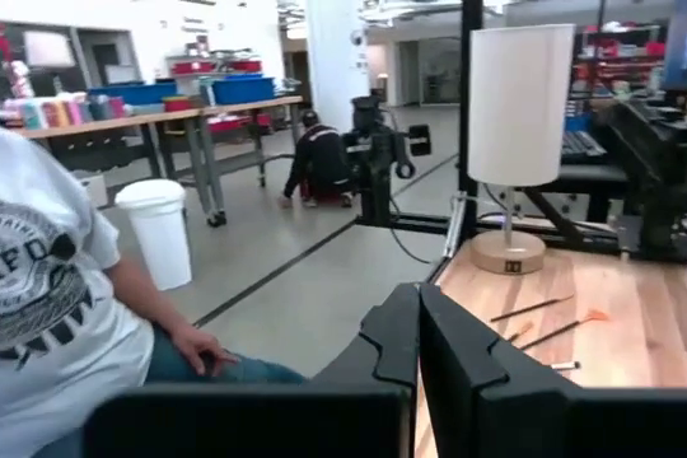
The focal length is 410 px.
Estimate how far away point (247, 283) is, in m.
2.657
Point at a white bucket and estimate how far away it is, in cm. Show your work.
Pixel: (152, 197)
Endpoints: (142, 181), (190, 279)
Apparent span = √((190 − 142)² + (279 − 181)²) = 109 px
Physical span ≈ 70.4 cm
Distance = focal length × physical span / apparent span = 410 × 70.4 / 109 = 264.8 cm
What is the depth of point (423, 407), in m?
0.470
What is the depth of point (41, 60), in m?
3.938
